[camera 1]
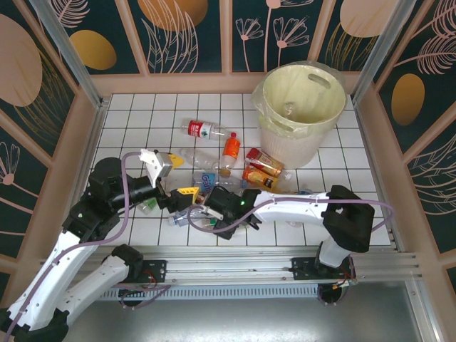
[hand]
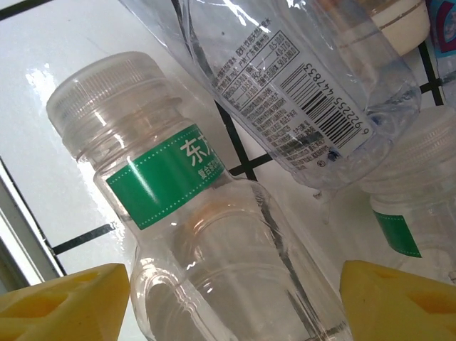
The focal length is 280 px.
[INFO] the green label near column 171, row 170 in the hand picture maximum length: 1.2 inches.
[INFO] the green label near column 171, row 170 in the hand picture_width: 0.7 inches.
